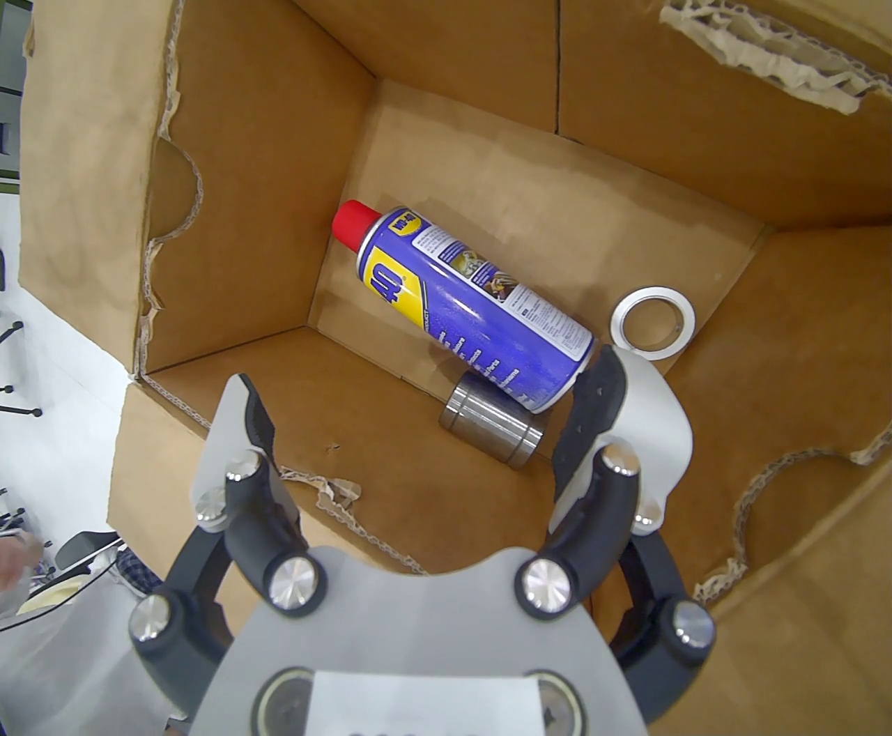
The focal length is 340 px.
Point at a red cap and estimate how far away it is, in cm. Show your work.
Position in the image: (354, 218)
Edges: (341, 241), (364, 205)
Size in the image = √((364 - 341)² + (241 - 205)²) = 43 px
Real size ≈ 3.0 cm
Distance = focal length · real size / size in the image = 340 · 3.0 / 43 = 23.7 cm
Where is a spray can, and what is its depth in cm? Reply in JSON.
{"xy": [516, 338], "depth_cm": 20.0}
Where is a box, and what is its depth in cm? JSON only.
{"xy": [580, 144], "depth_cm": 20.8}
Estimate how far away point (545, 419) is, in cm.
23.8
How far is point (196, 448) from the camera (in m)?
0.182
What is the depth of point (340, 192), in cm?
27.0
